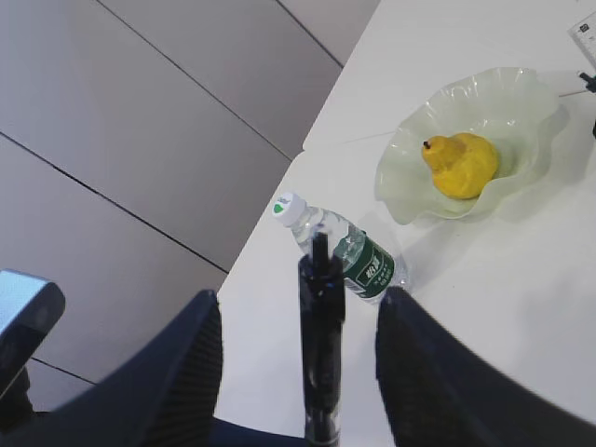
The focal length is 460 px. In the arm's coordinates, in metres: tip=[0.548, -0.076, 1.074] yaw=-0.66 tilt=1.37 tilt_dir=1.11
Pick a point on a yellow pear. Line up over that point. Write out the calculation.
Yellow pear: at (458, 158)
Going straight down, the gripper lands: below the picture
Offset right in the picture ≈ 0.007 m
Offset up in the picture ≈ 0.327 m
Picture right, in the arm's axes = (cos(yaw), sin(yaw)) = (cos(-0.66), sin(-0.66)) = (0.790, -0.613)
Picture up, in the arm's axes = (-sin(yaw), cos(yaw)) = (0.613, 0.790)
Move = offset right × picture right + offset up × picture up = 0.007 × (0.790, -0.613) + 0.327 × (0.613, 0.790) = (0.206, 0.254) m
Target = tip + move = (0.548, -0.076) + (0.206, 0.254) = (0.754, 0.178) m
Length of the move = √(0.206² + 0.254²) = 0.327 m
Lined up before moving (within 0.02 m)? 0.327 ≥ 0.02, so no
